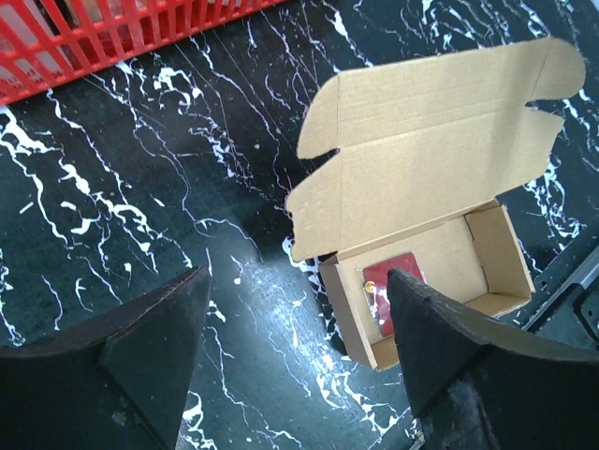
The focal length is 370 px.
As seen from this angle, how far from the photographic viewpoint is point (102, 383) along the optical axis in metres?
0.072

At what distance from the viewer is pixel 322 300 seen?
1.116ft

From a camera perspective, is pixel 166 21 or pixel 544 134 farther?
pixel 544 134

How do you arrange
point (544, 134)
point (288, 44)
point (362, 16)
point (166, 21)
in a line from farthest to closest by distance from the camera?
point (362, 16), point (288, 44), point (544, 134), point (166, 21)

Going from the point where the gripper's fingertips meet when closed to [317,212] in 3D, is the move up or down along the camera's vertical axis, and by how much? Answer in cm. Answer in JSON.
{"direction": "up", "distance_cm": 3.1}

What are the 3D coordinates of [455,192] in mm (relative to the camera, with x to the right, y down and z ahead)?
(135, -31, 317)

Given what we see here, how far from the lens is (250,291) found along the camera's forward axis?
323mm

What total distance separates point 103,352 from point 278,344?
26.4 cm

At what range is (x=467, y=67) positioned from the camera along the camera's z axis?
245 millimetres

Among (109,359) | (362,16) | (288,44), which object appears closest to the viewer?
(109,359)

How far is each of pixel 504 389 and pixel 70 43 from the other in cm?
31.7

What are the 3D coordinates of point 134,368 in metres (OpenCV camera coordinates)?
(-0.039, 0.033, 0.086)

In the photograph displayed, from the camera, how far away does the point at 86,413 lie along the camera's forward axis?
0.221 ft

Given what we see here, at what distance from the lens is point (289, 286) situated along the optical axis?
333 mm

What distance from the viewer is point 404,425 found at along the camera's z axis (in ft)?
1.137

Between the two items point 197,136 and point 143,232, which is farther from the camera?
point 197,136

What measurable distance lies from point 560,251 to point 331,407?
32.8 cm

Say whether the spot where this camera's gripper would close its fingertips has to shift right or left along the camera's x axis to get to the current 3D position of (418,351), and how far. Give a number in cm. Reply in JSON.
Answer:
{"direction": "right", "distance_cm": 3.8}

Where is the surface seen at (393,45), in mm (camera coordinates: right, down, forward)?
(104, -204, 405)

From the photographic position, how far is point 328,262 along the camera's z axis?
0.312 meters

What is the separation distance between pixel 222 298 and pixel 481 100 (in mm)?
259

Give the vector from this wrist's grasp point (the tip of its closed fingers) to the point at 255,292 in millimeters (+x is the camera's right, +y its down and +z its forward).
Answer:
(-39, 38, 175)

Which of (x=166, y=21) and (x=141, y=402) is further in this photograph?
(x=166, y=21)

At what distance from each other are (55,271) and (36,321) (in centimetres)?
3.9

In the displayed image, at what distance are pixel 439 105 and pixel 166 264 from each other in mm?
247

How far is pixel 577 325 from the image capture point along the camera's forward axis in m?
0.419

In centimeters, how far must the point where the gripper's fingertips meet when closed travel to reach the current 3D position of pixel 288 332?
19.3
